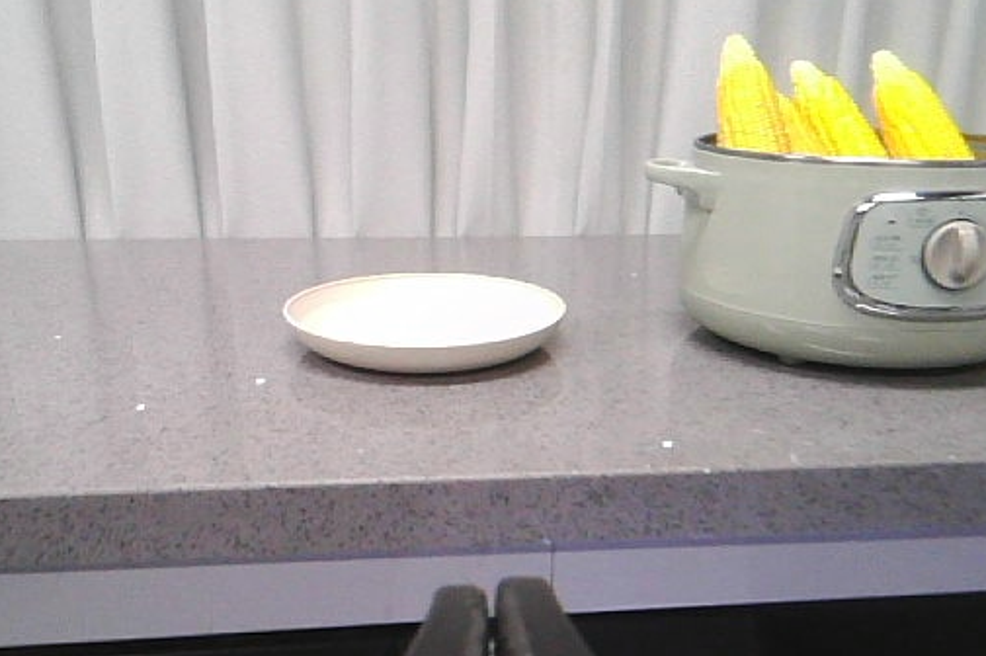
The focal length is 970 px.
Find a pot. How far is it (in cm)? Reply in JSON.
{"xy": [819, 258], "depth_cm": 58.5}
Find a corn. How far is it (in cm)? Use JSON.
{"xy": [920, 127], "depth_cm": 70.1}
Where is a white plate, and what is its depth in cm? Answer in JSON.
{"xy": [403, 323], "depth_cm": 71.2}
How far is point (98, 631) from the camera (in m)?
0.493
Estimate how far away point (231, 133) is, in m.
1.018
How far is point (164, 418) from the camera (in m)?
0.548
